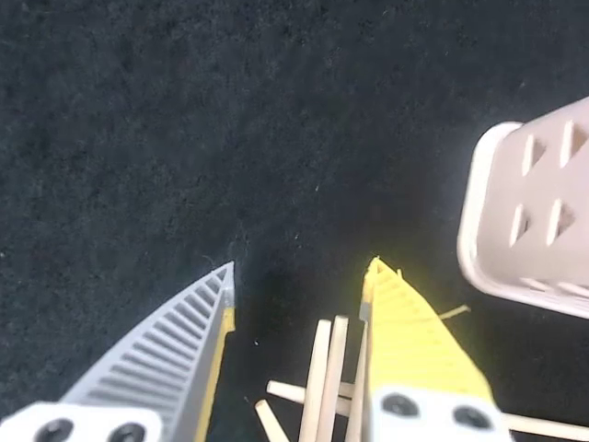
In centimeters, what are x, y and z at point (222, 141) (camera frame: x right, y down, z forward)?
(-2.3, -2.7, 15.4)

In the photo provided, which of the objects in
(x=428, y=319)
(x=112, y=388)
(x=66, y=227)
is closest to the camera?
(x=112, y=388)

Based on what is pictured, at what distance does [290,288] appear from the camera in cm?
15.4

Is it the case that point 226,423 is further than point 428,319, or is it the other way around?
point 226,423

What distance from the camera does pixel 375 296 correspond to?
11.4 cm

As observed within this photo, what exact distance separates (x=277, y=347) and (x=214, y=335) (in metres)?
0.052

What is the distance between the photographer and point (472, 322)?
0.548 feet

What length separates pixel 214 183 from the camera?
0.499ft

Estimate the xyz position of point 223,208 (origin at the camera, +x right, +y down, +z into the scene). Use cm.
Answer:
(-2.2, -0.2, 15.2)

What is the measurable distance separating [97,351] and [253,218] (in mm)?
69

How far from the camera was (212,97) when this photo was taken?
155 mm

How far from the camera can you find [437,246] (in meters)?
0.167

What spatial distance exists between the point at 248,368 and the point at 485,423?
9.1 cm

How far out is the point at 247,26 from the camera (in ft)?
0.525

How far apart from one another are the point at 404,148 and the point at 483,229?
0.141 feet

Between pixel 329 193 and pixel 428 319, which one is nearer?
pixel 428 319

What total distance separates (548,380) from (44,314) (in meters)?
0.193

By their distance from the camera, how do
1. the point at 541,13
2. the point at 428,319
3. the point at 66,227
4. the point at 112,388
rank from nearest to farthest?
the point at 112,388
the point at 428,319
the point at 66,227
the point at 541,13

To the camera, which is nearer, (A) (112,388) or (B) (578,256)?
(A) (112,388)

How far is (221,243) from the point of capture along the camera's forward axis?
5.93 inches

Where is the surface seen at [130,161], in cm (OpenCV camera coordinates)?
(-5.4, -1.9, 14.7)

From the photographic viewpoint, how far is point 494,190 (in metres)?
0.155

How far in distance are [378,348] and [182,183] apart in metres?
0.091
